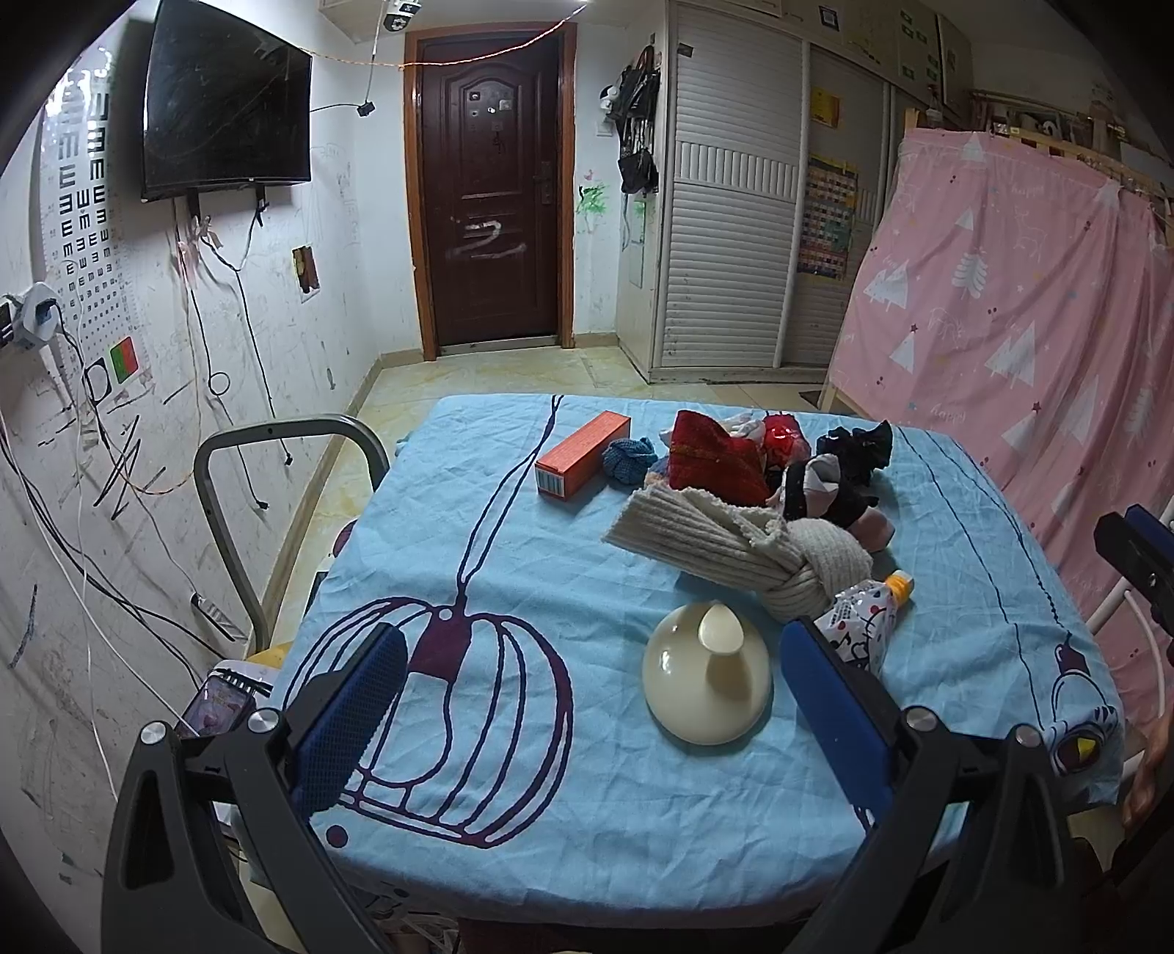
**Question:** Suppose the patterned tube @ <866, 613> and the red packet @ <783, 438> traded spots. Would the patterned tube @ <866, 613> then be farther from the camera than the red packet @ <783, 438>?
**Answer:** Yes

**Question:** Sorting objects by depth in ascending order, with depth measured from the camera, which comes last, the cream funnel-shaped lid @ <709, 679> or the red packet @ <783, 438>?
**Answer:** The red packet

